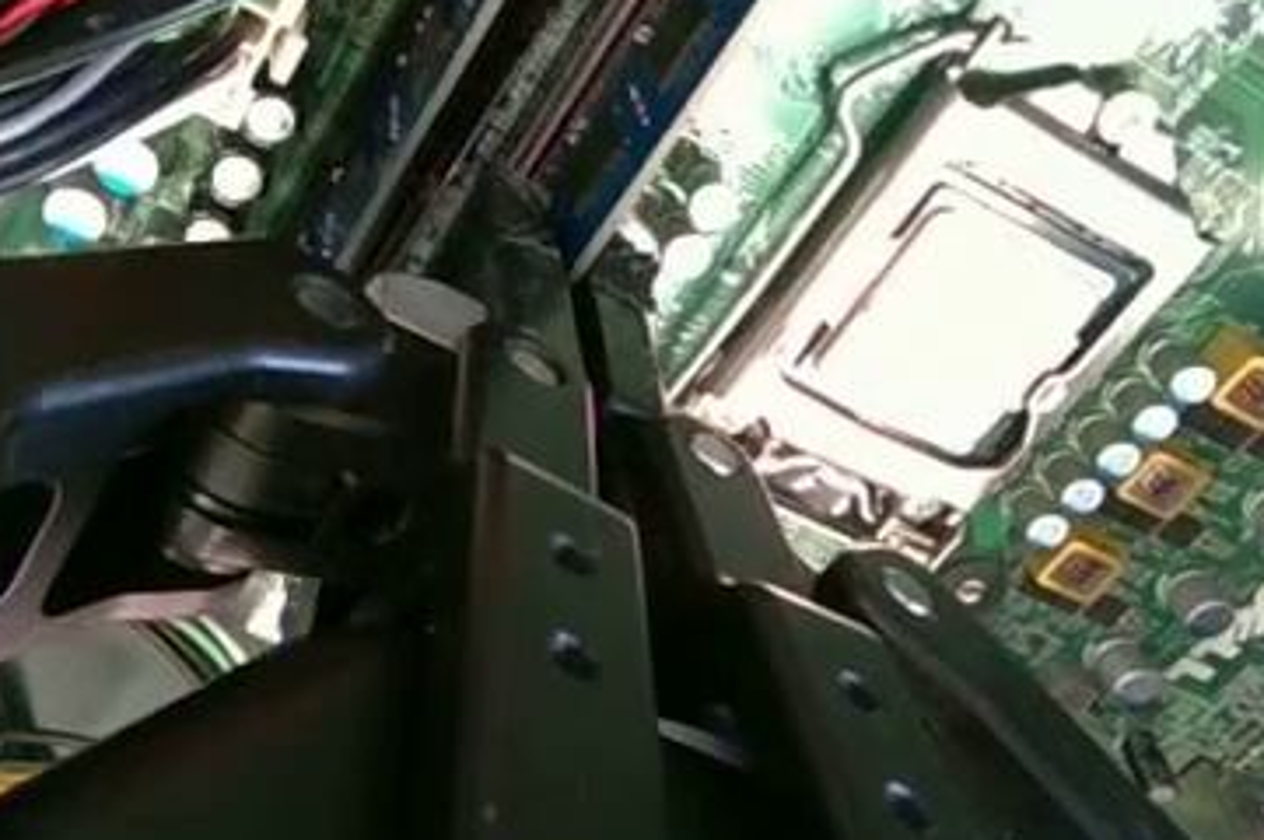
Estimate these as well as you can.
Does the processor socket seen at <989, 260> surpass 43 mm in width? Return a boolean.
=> true
